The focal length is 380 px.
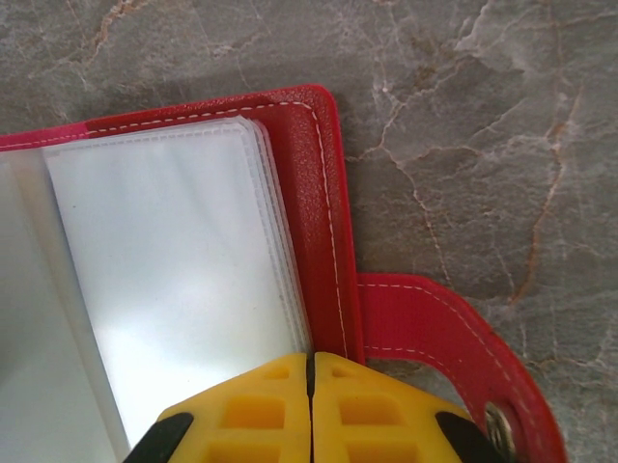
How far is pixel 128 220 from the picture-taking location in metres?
0.091

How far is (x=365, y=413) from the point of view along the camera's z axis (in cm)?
7.1

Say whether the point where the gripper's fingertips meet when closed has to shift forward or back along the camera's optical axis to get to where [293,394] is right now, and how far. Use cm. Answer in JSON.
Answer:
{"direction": "back", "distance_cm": 2.4}

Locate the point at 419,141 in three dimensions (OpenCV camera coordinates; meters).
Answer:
(0.022, -0.018, 0.076)

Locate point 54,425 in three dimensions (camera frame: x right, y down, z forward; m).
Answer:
(-0.080, 0.062, 0.116)

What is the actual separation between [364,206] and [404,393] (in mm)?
38

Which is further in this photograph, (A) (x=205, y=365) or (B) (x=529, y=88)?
(A) (x=205, y=365)

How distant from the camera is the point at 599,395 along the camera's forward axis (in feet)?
0.263

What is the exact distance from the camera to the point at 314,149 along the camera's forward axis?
7.8 centimetres

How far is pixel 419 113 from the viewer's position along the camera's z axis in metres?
0.075

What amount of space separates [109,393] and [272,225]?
7.6cm

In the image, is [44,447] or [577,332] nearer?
[577,332]

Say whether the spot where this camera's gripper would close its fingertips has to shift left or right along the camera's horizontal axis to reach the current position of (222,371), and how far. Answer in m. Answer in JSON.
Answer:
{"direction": "left", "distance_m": 0.024}

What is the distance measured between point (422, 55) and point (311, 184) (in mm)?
33

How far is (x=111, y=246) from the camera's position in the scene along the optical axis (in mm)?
95

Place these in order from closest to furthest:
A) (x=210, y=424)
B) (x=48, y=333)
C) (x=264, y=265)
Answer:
(x=210, y=424) → (x=264, y=265) → (x=48, y=333)

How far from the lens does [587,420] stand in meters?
0.082

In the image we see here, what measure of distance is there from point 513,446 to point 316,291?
0.046 m

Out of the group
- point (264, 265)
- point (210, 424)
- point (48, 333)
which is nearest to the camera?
point (210, 424)

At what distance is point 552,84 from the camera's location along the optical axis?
6.8cm

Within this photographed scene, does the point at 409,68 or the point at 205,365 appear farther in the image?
the point at 205,365

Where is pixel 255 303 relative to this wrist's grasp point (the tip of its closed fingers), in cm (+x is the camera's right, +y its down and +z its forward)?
(-1.4, -1.8, -0.5)

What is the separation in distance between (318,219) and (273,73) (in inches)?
1.28

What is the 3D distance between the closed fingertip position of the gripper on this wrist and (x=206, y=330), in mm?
29

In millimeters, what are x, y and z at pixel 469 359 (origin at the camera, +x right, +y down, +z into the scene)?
(30, 25, 72)

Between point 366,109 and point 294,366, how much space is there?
56 millimetres

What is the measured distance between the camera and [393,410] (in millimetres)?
68
